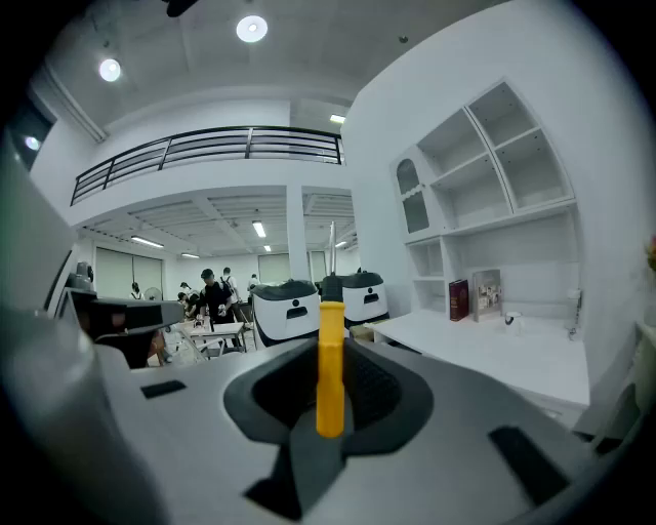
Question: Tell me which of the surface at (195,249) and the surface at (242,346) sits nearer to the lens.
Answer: The surface at (242,346).

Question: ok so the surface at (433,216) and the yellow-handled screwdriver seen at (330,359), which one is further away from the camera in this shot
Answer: The surface at (433,216).

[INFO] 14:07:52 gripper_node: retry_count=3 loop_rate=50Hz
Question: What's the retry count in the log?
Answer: The log gives a retry count of 3.

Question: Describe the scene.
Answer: A wide-angle view shows a bright, white-walled room with an upper level behind a dark railing. An object with a yellow handle stands upright in front of the camera, and a white desk with shelves is on the right. Several people are gathered around tables in the background.

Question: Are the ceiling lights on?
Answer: Yes, they're lit.

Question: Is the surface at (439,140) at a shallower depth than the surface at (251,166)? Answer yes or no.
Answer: Yes.

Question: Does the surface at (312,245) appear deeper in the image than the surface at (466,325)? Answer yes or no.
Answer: Yes.

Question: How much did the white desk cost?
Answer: Can't tell from the photo.

